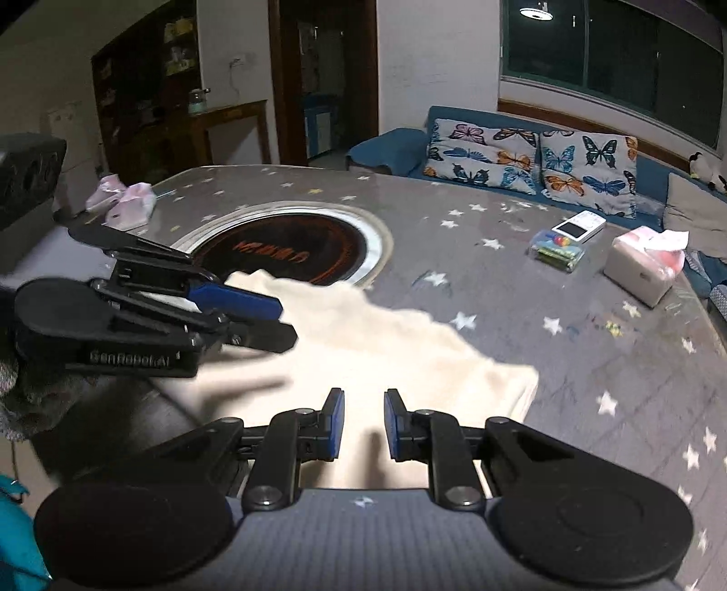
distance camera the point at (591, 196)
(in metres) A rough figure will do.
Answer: 1.43 metres.
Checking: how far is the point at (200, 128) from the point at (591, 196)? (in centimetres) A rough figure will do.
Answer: 240 centimetres.
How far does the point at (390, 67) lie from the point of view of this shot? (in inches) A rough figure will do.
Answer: 69 inches.
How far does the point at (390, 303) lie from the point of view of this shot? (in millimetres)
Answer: 308 millimetres.
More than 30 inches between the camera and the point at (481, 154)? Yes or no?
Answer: Yes.
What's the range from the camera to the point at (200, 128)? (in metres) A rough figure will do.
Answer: 1.79 metres.
